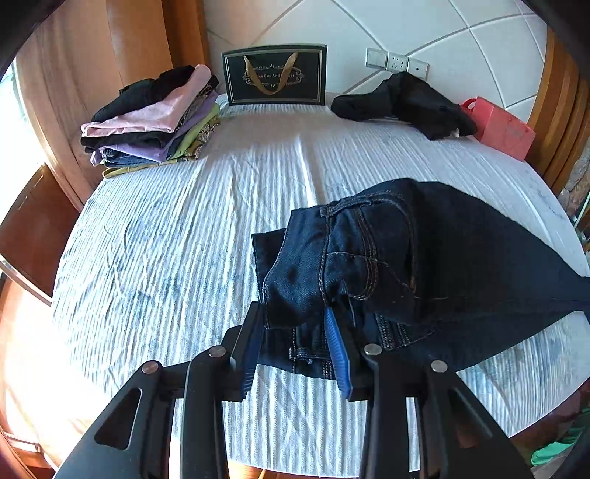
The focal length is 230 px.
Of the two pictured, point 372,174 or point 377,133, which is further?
point 377,133

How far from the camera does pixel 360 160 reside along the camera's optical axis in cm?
37.1

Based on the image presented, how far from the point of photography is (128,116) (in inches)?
11.59

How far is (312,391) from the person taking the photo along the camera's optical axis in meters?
0.178

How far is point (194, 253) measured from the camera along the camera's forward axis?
266 mm

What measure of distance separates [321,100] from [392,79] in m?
0.206

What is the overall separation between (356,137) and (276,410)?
18.74 inches

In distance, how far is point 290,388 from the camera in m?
0.181

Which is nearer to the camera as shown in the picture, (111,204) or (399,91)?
(111,204)

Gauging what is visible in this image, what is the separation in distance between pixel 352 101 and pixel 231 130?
288mm

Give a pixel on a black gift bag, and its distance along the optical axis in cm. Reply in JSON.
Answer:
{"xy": [275, 76], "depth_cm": 46.1}

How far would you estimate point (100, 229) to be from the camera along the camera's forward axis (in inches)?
11.77

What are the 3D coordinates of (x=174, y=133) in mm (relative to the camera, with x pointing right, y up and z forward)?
(-213, 211, 332)

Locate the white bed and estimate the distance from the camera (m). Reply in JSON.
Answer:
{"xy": [184, 240], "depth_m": 0.279}

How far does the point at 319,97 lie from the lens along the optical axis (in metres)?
0.503

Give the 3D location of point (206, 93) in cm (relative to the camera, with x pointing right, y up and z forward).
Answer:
(-18.4, 33.7, 38.0)

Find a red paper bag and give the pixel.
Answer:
(502,127)

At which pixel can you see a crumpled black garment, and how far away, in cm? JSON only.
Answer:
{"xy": [406, 100], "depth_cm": 41.8}

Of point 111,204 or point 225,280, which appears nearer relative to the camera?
point 225,280

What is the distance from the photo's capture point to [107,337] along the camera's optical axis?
0.198 metres

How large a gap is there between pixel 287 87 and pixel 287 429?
67.3 cm
